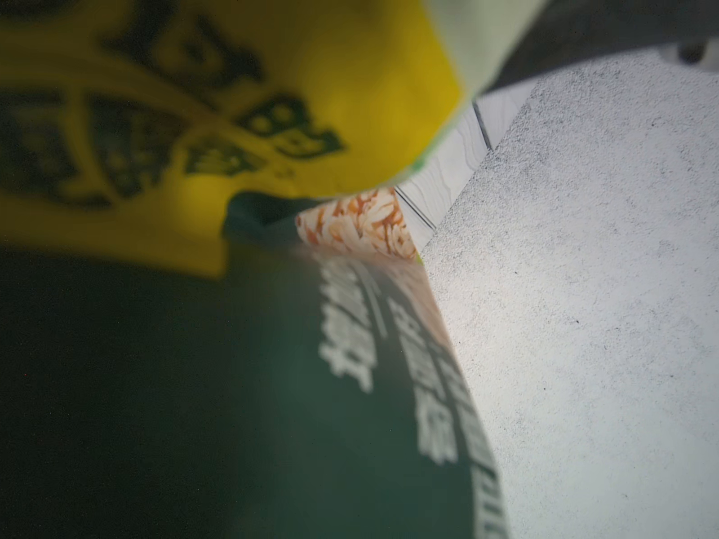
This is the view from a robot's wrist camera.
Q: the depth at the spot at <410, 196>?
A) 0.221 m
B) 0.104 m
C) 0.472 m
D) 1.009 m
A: C
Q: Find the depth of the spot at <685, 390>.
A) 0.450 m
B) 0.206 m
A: A
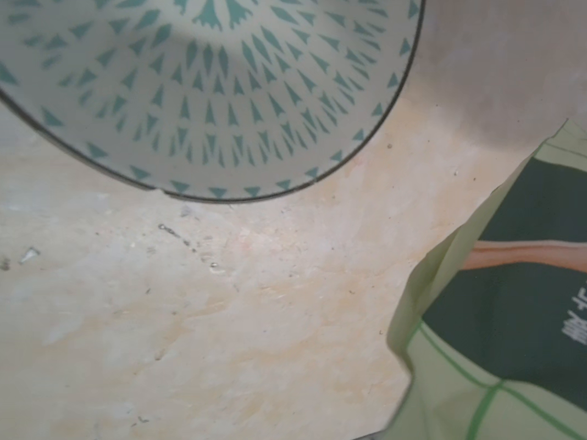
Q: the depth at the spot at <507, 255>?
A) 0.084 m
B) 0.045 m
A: A
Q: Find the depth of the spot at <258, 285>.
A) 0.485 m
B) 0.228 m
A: B
